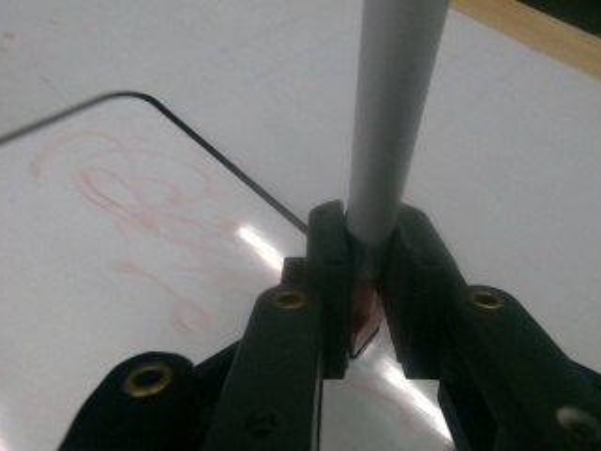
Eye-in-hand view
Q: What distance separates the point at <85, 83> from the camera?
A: 209 millimeters.
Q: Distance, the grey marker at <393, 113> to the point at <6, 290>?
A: 139 millimeters.
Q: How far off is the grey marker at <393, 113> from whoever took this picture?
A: 66 millimeters.
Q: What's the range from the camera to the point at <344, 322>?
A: 79 millimeters.
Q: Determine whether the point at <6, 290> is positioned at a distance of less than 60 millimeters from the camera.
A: No.
